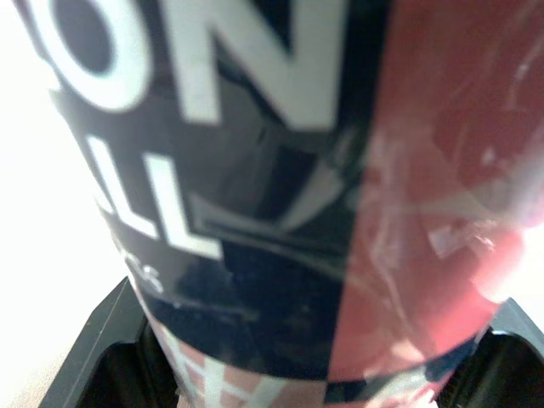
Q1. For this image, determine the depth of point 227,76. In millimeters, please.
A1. 36 millimeters

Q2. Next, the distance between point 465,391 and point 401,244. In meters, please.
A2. 0.041 meters

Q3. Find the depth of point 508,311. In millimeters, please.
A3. 60 millimeters

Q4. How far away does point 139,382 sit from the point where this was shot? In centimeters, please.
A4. 6.3 centimeters

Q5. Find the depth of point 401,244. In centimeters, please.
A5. 4.6 centimeters

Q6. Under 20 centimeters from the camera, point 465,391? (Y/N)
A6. Y

